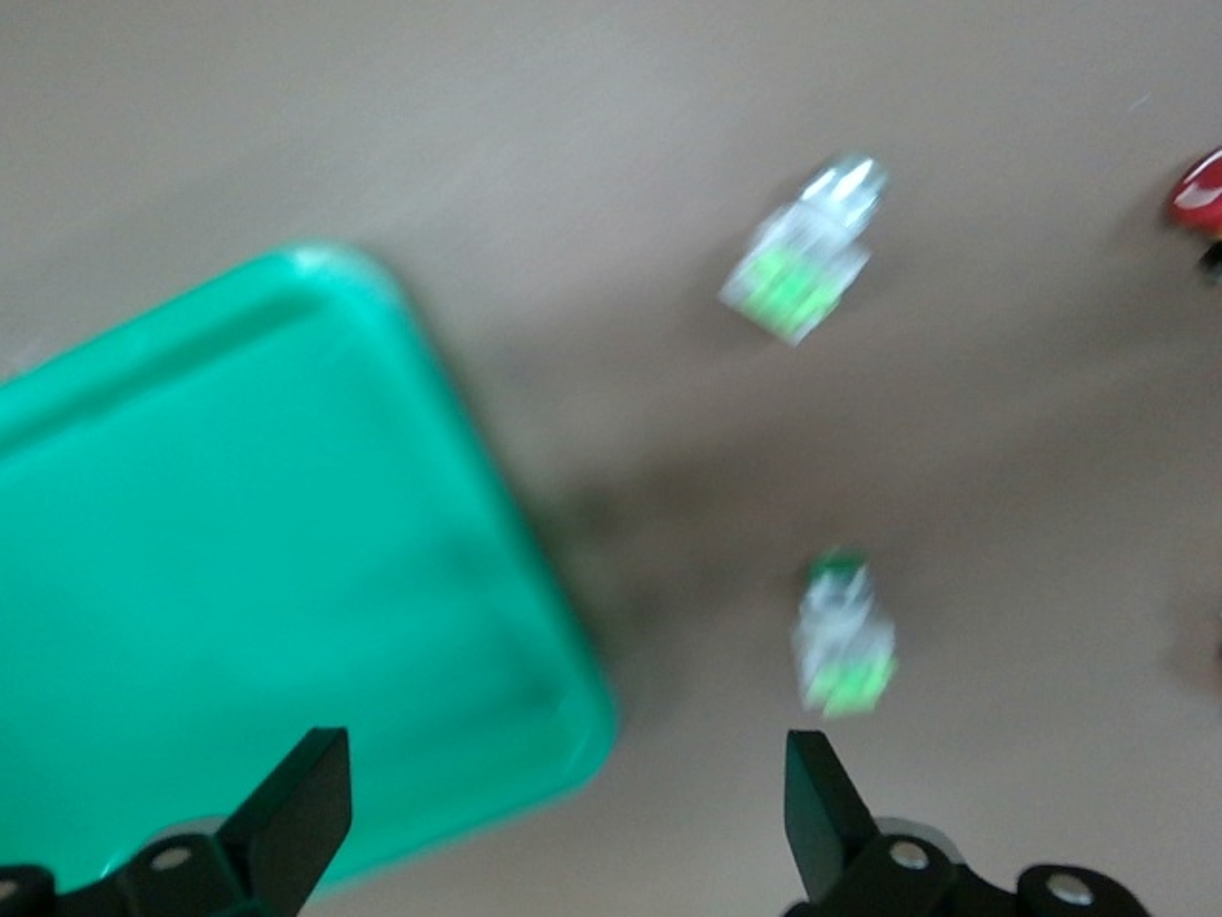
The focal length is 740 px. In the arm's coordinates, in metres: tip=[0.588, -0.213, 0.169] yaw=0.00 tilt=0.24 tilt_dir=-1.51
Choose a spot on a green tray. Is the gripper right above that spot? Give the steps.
Green tray: at (249, 572)
Going straight down, the gripper lands at: (586, 477)
Offset right in the picture ≈ -0.158 m
Offset up in the picture ≈ -0.041 m
Picture right, in the arm's axes = (cos(yaw), sin(yaw)) = (cos(0.00), sin(0.00)) = (1.000, 0.000)
Picture up, in the arm's axes = (-sin(yaw), cos(yaw)) = (0.000, 1.000)
Move = offset right × picture right + offset up × picture up = -0.158 × (1.000, 0.000) + (-0.041) × (0.000, 1.000) = (-0.158, -0.041) m
New position = tip + move = (0.588, -0.213) + (-0.158, -0.041) = (0.430, -0.254) m
Length of the move = √((-0.158)² + (-0.041)²) = 0.163 m
Lined up (within 0.02 m)? 0.163 ≥ 0.02, so no
